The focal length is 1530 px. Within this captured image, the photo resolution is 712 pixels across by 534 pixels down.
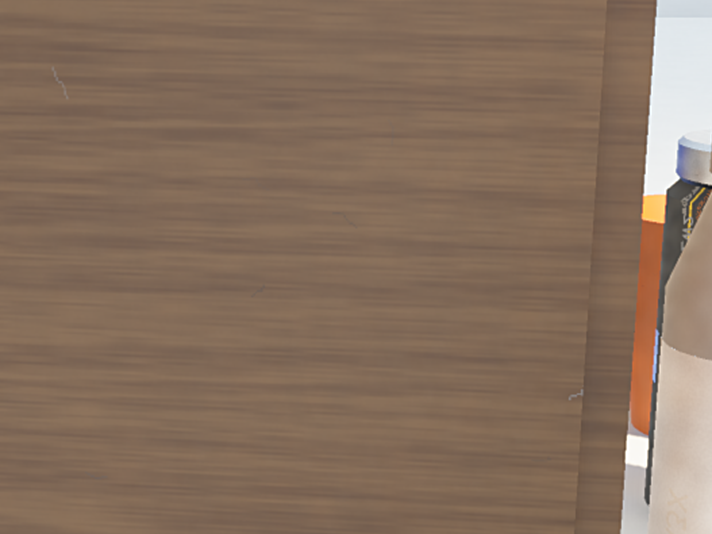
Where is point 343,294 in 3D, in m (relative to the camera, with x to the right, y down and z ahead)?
(-0.002, 0.005, 0.278)

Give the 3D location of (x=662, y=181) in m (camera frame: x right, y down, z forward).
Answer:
(0.265, -0.074, 1.343)

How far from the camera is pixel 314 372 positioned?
0.924 ft

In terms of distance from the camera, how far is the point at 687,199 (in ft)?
1.746

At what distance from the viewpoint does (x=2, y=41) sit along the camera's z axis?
0.891ft

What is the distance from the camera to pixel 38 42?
271 mm

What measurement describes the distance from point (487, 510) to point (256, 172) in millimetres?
76

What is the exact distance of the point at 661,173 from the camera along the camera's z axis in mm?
1388

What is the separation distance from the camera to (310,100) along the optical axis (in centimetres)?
27.1

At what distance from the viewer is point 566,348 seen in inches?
10.94

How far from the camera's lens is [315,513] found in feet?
0.943

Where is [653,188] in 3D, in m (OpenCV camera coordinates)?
(0.250, -0.066, 1.306)

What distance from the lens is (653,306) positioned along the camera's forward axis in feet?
2.111
